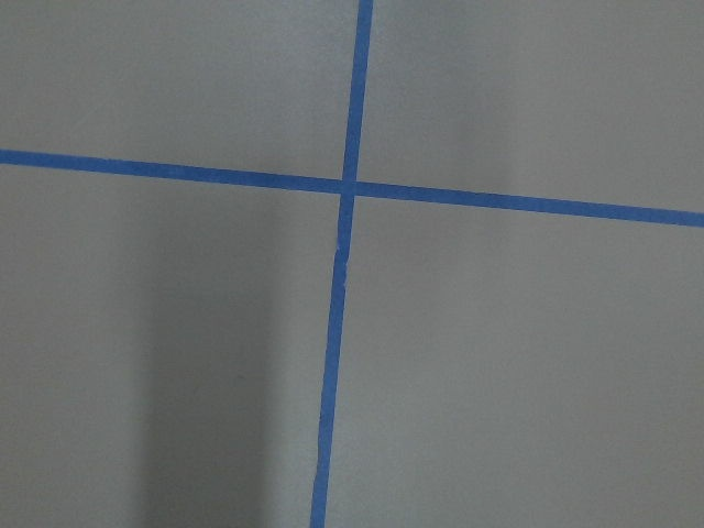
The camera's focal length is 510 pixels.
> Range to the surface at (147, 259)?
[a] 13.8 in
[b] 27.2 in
a
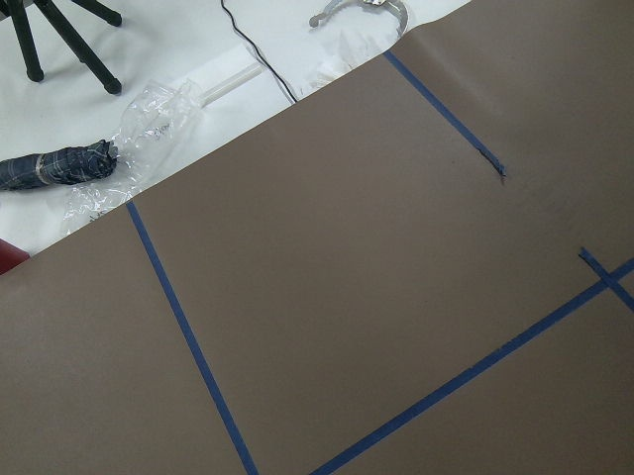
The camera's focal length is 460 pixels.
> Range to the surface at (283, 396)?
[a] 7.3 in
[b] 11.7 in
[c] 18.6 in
c
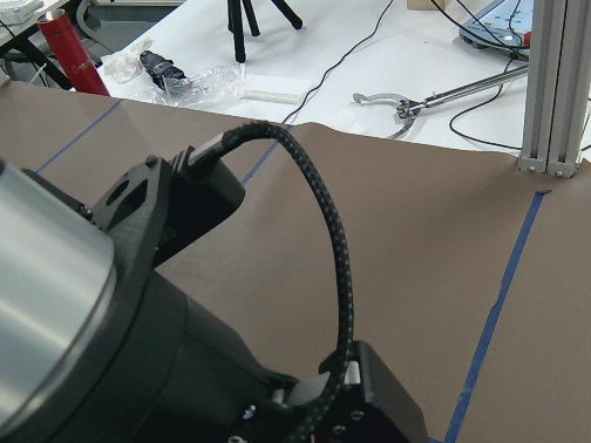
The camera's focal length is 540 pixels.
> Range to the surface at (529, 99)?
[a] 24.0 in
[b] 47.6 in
a
